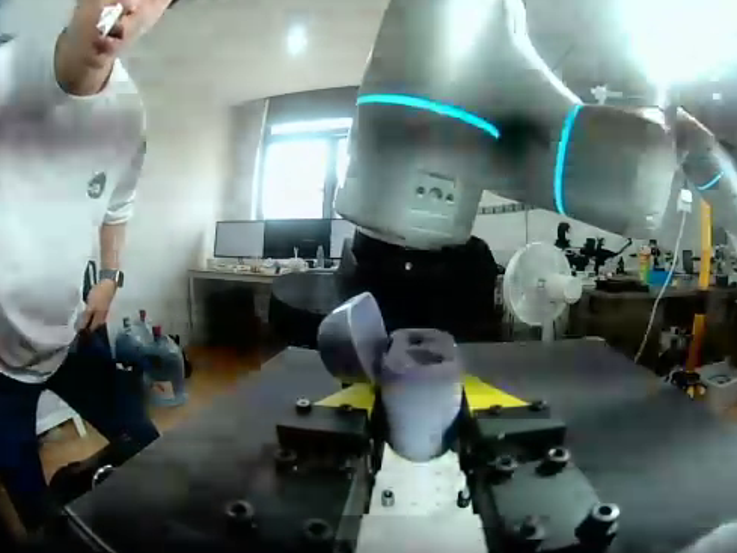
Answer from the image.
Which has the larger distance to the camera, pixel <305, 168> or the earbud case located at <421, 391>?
Pixel <305, 168>

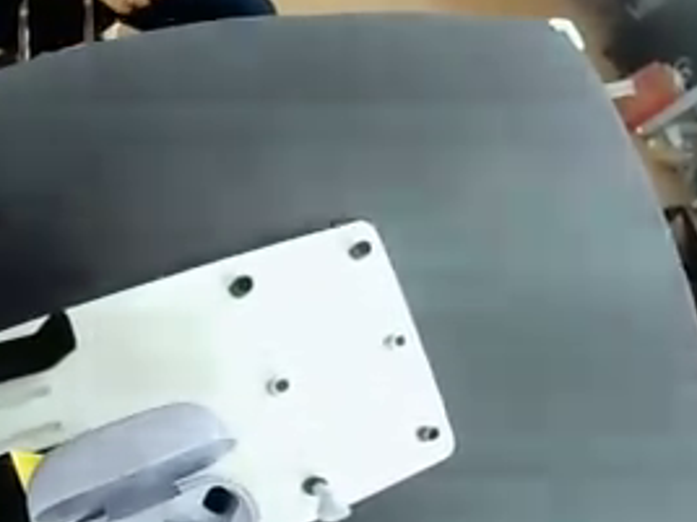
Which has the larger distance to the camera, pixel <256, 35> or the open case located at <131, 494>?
Pixel <256, 35>

